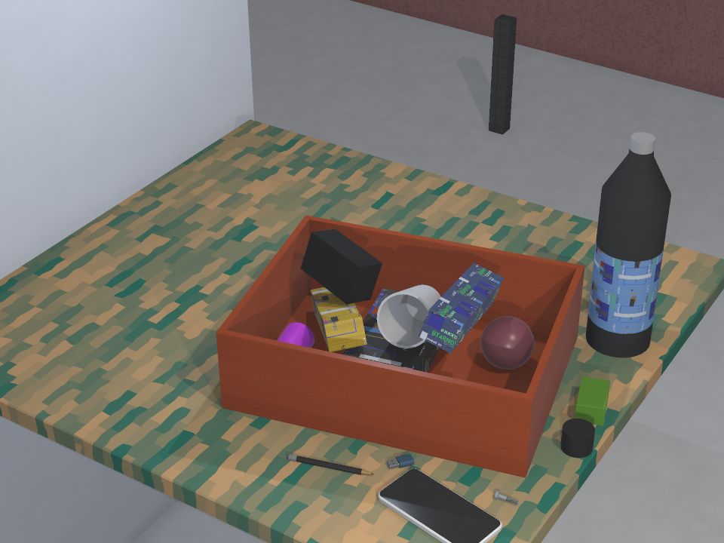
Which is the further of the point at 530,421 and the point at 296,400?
the point at 296,400

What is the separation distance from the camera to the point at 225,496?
1.544 metres

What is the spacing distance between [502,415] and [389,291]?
0.327 metres

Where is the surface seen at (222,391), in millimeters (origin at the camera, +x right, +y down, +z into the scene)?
(-178, 153, 1666)

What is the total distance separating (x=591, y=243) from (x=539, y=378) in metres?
0.522

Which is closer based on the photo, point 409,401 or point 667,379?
point 409,401

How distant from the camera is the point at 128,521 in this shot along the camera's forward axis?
241.9 centimetres

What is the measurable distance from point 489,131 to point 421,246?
82.76 inches

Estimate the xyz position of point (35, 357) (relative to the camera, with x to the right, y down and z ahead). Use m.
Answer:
(-0.443, 0.116, 1.775)

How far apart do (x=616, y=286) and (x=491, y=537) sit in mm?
408

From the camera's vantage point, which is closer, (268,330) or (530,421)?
(530,421)

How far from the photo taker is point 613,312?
5.680 ft

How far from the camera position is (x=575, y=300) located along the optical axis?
1714mm

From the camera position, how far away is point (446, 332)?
1.568 meters

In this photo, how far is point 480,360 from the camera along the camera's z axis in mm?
1759

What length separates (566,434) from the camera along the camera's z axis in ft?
5.216

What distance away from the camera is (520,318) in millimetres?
1808
